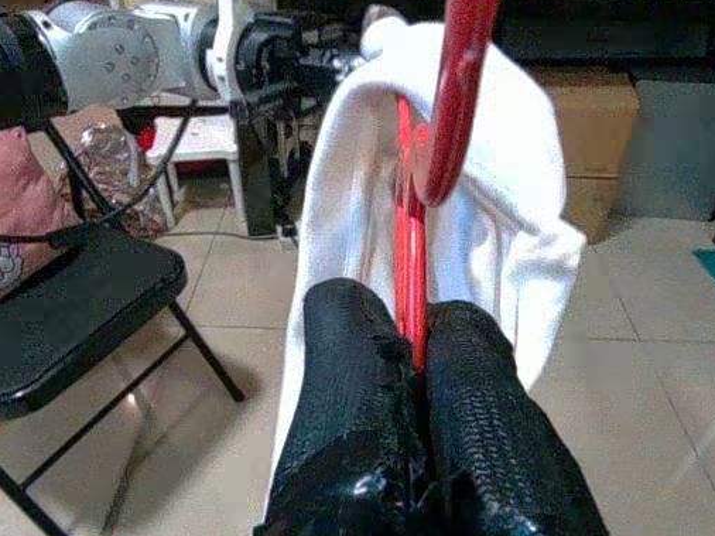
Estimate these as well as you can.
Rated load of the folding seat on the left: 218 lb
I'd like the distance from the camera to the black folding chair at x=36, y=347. 82.0 cm.
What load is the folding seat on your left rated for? It is rated for 218 lb.
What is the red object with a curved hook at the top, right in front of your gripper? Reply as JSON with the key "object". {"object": "clothes hanger"}
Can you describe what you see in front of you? My two black gripper fingers are at a red hanger with white fabric around it. A black folding chair stands on the left with a pink pillow, and part of a white and grey robot arm is above it. Behind them, on a pale tiled floor, are a small white plastic stool and some brown cardboard boxes.
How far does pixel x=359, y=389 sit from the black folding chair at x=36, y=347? 89.0 cm.
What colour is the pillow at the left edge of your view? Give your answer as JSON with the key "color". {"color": "pink"}
